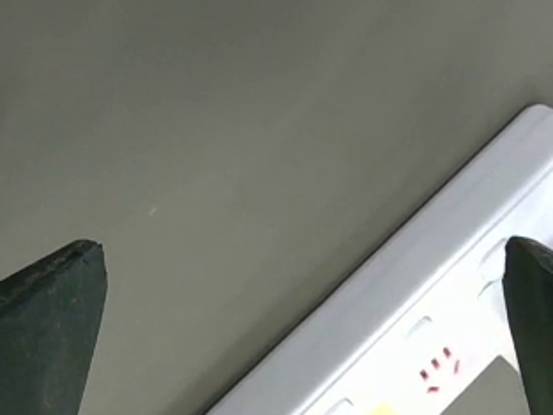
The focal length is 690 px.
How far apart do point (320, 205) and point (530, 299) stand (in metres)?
0.115

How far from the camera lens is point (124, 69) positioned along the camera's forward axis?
17.5 centimetres

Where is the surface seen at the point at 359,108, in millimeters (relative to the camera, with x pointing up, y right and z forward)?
(33, 27, 225)

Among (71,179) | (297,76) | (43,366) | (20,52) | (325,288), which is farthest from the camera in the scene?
(325,288)

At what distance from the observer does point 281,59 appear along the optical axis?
0.199 metres

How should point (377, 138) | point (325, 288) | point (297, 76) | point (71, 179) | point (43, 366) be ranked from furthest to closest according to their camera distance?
point (325, 288), point (377, 138), point (297, 76), point (71, 179), point (43, 366)

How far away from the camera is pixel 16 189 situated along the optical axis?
176 millimetres

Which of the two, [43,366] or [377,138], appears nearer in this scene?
[43,366]

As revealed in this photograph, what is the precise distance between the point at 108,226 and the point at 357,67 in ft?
0.297

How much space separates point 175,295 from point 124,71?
0.258ft

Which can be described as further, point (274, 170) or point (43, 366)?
point (274, 170)

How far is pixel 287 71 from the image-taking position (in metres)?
0.202

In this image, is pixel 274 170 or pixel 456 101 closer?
pixel 274 170

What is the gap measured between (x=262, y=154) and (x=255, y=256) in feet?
0.126

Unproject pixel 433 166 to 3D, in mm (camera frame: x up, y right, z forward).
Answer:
(16, 60, 260)

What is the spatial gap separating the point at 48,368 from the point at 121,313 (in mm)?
93

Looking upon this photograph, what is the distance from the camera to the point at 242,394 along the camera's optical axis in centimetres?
25.2

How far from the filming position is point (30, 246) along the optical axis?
18.7 cm

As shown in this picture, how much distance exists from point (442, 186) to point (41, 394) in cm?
18.7

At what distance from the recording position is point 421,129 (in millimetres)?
246

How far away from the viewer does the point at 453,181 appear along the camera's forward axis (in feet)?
0.872

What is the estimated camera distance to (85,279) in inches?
5.47

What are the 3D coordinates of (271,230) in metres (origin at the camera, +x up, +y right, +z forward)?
(-0.007, -0.002, 0.231)
